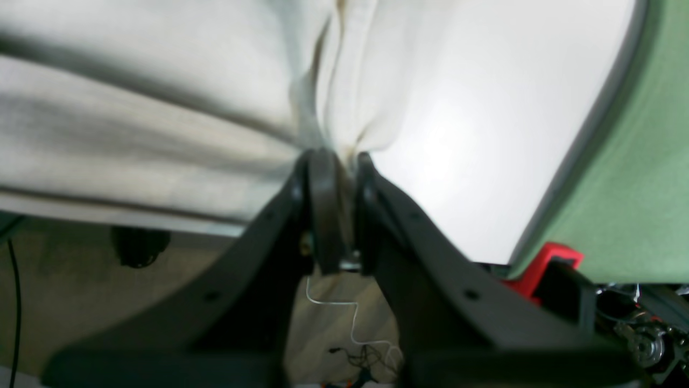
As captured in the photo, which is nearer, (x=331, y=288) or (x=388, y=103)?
(x=388, y=103)

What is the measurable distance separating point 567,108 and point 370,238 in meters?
0.134

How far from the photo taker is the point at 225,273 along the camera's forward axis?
0.214ft

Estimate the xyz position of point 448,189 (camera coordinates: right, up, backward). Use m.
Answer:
(0.055, 0.003, -0.156)

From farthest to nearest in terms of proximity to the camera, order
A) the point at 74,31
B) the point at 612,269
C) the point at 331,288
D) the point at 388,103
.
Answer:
the point at 331,288
the point at 612,269
the point at 388,103
the point at 74,31

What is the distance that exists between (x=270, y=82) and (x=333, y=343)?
131.7 cm

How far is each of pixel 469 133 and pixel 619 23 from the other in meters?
0.091

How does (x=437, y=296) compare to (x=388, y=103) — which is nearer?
(x=437, y=296)

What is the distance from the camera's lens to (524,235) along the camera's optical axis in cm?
17.6

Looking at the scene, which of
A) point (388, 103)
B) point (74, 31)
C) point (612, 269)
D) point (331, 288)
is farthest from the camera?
point (331, 288)

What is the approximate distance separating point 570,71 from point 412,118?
8.5cm

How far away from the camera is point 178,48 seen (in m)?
0.098

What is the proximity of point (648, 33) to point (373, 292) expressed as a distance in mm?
1166

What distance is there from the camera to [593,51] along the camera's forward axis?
0.474 feet

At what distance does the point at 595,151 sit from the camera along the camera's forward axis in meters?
0.161

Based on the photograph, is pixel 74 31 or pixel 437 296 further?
pixel 74 31

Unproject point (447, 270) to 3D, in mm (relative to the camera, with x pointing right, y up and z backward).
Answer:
(22, -17, -65)

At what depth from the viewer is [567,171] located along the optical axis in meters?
0.166

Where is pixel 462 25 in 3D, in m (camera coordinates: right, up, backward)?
(0.051, 0.073, -0.127)

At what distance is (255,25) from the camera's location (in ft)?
0.350

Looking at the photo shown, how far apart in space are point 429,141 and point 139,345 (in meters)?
0.133

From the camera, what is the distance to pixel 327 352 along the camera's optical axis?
1256 mm

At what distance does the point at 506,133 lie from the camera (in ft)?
0.494
